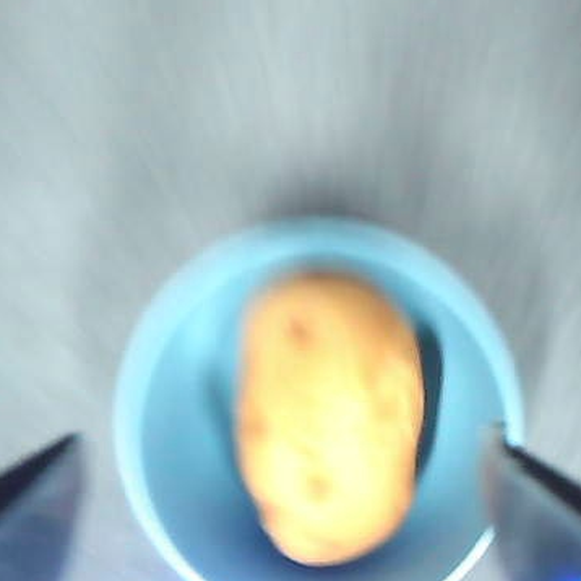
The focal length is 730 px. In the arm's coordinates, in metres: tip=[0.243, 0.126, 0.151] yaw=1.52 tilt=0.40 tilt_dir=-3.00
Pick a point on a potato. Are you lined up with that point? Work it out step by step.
Potato: pixel (330, 413)
Where the gripper would land: (313, 401)
Error right in the image ~ 0.005 m
Error up in the image ~ -0.004 m
Image right, in the arm's axes = (cos(yaw), sin(yaw)) = (cos(1.52), sin(1.52)) = (0.051, 0.999)
Image up, in the arm's axes = (-sin(yaw), cos(yaw)) = (-0.999, 0.051)
Move = error right * image right + error up * image up = 0.005 * (0.051, 0.999) + (-0.004) * (-0.999, 0.051) = (0.004, 0.005) m
Target = tip + move = (0.243, 0.126) + (0.004, 0.005) = (0.247, 0.131) m
Distance to move = sqrt(0.004**2 + 0.005**2) = 0.006 m
Lined up (within 0.02 m)? 0.006 < 0.02, so yes
